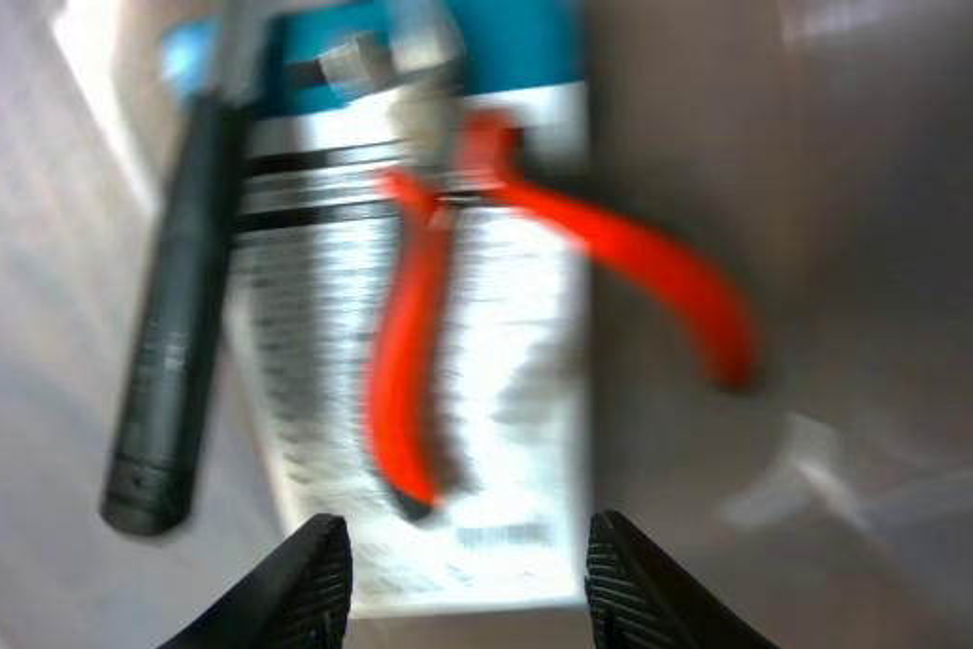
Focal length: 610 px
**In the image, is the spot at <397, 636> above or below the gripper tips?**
below

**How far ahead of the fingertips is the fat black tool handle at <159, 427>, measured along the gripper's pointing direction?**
approximately 31 mm

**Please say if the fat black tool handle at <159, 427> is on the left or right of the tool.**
left

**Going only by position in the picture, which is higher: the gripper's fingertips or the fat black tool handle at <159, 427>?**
the fat black tool handle at <159, 427>

